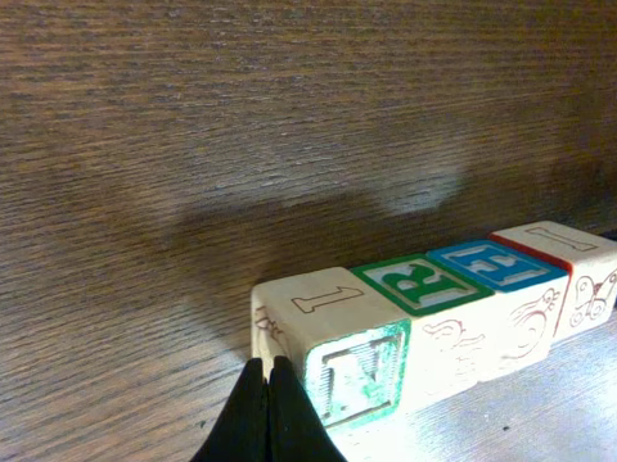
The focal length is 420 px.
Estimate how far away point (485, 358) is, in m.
0.119
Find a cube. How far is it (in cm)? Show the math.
Location: (589, 256)
Edge pixels: (546, 221), (606, 318)
Size in the image = sqrt((606 - 546)**2 + (318 - 221)**2) = 114 px
Real size ~ 3.8 cm
Depth = focal length * real size / size in the image = 420 * 3.8 / 114 = 14.0 cm
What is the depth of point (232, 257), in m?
0.108
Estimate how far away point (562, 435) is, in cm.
23.6
